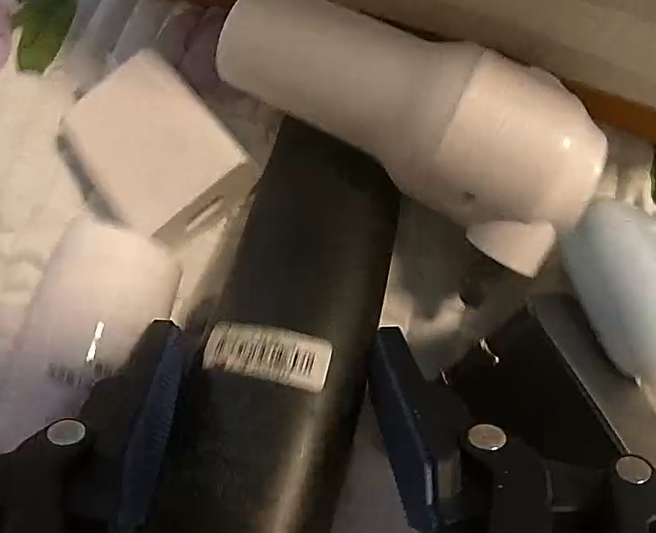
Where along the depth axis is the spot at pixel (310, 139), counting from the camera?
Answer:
roughly 13.0cm
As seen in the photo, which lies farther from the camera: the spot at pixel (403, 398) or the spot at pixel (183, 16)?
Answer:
the spot at pixel (183, 16)
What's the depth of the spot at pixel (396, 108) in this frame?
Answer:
roughly 10.8cm
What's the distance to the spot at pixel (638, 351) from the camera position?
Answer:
roughly 10.2cm
